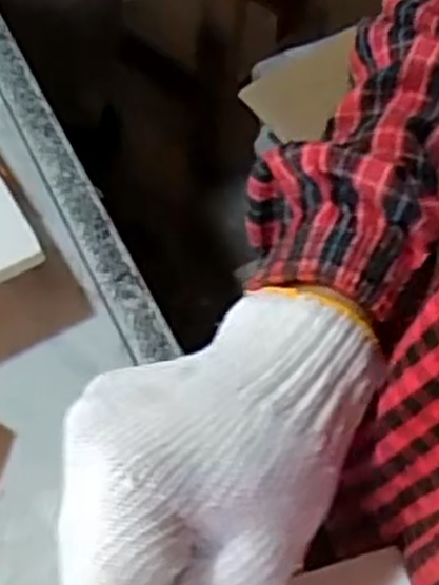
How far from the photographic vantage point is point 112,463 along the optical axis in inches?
9.68

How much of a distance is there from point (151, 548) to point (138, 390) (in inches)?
2.06

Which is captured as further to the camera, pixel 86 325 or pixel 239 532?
pixel 86 325

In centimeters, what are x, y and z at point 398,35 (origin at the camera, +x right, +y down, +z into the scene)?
(7.0, -10.1, 32.6)

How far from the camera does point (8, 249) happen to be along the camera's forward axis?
40.7 cm

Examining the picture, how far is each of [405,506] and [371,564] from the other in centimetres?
2.6

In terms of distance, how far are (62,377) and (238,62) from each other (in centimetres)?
98.6

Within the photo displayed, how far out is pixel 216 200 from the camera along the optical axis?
1.447m

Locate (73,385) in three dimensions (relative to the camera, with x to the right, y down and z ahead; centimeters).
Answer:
(-7.2, 4.5, 41.8)

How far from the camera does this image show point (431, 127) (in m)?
0.314

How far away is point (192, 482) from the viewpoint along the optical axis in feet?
0.802

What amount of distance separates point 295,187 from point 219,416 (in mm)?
102

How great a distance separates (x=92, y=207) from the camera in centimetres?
48.4

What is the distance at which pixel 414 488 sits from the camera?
27.8 centimetres

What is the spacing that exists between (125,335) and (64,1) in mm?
888

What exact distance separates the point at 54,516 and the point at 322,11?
1220 mm

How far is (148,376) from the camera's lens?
28.4cm

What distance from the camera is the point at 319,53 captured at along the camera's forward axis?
0.771 m

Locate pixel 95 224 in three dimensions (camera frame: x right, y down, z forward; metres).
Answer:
(-0.071, -0.039, 0.477)
